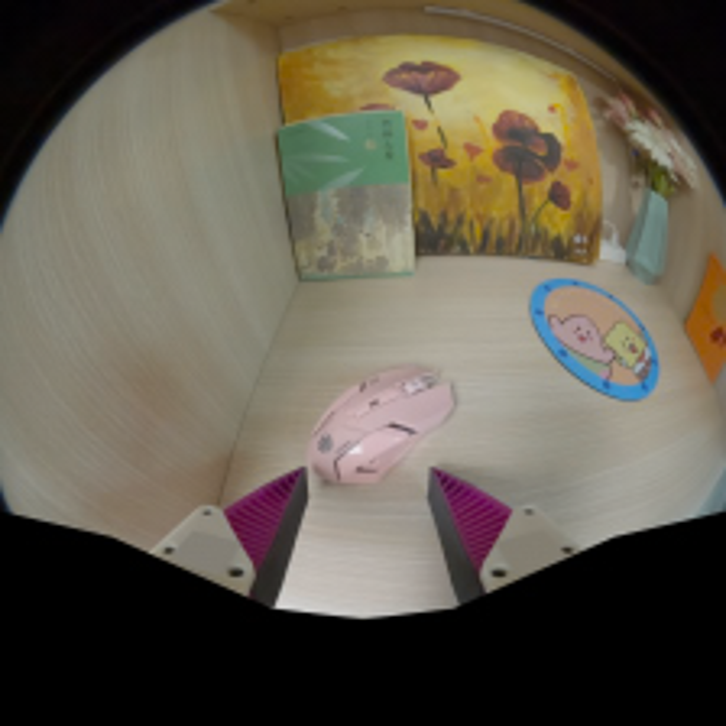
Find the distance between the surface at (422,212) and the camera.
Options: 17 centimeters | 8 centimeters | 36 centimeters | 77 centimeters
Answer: 36 centimeters
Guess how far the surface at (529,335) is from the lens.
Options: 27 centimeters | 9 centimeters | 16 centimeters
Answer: 27 centimeters
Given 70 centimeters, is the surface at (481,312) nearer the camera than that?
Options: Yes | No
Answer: Yes
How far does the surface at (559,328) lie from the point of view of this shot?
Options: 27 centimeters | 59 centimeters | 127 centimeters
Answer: 27 centimeters
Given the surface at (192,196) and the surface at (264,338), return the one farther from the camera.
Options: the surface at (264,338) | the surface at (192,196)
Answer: the surface at (264,338)
